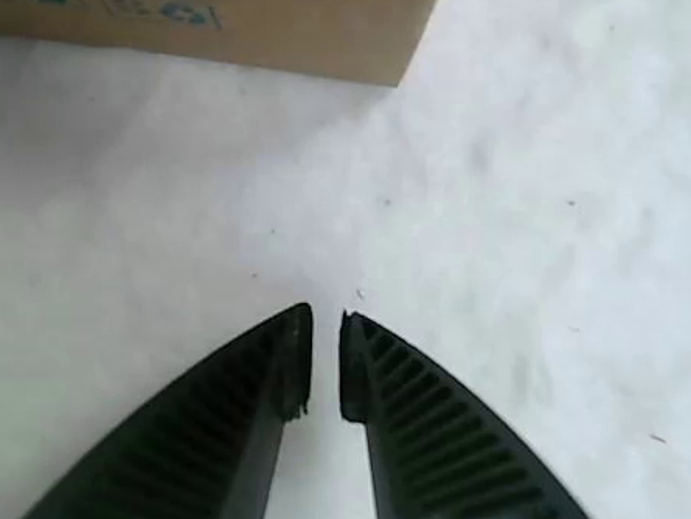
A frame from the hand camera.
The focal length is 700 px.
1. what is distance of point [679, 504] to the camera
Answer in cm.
approximately 14.3 cm
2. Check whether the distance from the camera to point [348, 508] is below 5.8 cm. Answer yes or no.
no
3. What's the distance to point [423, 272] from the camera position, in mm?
approximately 149 mm
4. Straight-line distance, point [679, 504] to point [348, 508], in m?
approximately 0.068 m
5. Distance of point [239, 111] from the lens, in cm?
approximately 15.1 cm
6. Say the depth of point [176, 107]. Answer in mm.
approximately 149 mm
